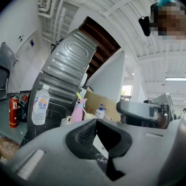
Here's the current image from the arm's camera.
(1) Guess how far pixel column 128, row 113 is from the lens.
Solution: 9.2 centimetres
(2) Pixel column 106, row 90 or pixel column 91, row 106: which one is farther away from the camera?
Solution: Pixel column 106, row 90
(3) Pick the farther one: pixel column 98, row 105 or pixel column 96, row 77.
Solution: Pixel column 96, row 77
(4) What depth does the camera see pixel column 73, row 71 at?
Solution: 63.3 centimetres
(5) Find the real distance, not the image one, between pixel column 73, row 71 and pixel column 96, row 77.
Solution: 157.4 centimetres
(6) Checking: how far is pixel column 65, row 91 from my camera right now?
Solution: 60.3 centimetres
